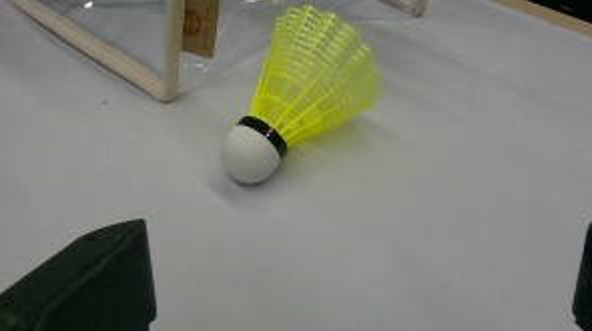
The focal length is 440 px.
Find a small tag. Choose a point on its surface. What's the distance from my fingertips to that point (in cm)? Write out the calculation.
Where the fingertips would meet: at (360, 233), depth ≈ 11.2 cm
Small tag: at (199, 11), depth ≈ 22.3 cm
Ahead = object depth - fingertip depth = 22.3 - 11.2 = 11.1 cm
Right of the fingertips ≈ -7.4 cm
Down from the fingertips ≈ -10.8 cm
Total distance = sqrt(ahead^2 + right^2 + down^2) = sqrt(11.1^2 + (-7.4)^2 + (-10.8)^2) = 17.2 cm
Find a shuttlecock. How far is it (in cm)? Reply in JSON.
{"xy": [304, 89], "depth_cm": 19.7}
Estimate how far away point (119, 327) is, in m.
0.07
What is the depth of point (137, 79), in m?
0.24
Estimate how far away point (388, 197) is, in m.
0.20
